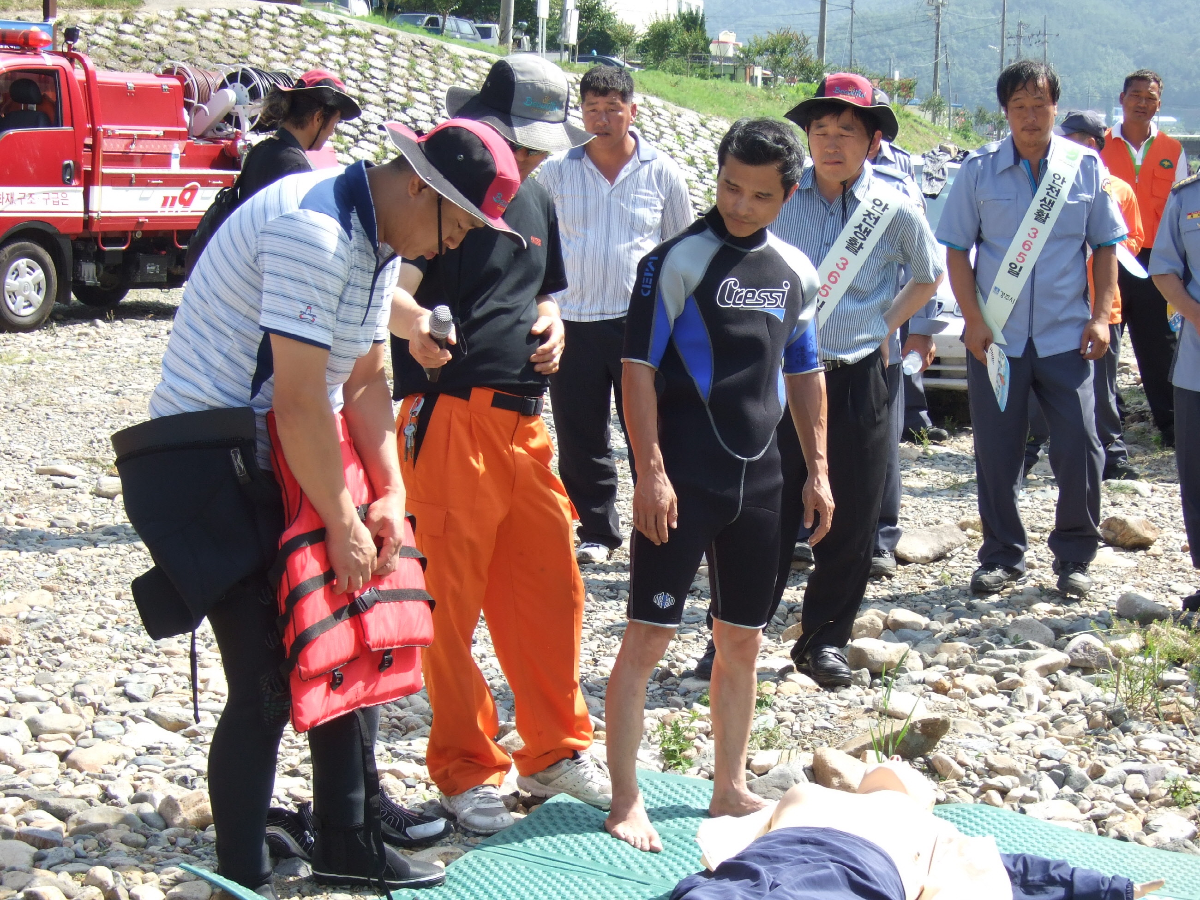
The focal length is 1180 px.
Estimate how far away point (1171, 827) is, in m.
3.54
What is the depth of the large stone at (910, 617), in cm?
541.0
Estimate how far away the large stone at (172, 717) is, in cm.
411.7
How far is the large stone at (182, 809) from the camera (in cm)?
336.5
